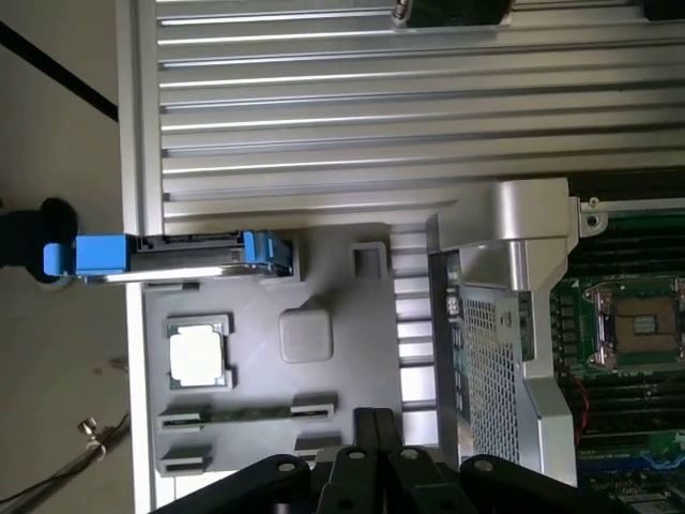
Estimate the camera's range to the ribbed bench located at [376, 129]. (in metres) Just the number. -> 0.382
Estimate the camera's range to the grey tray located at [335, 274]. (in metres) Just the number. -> 0.373
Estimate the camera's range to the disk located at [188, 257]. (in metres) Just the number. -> 0.222
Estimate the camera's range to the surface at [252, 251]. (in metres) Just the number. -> 0.214
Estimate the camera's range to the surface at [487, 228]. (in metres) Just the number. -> 0.221
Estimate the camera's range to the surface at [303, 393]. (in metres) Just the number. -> 0.369
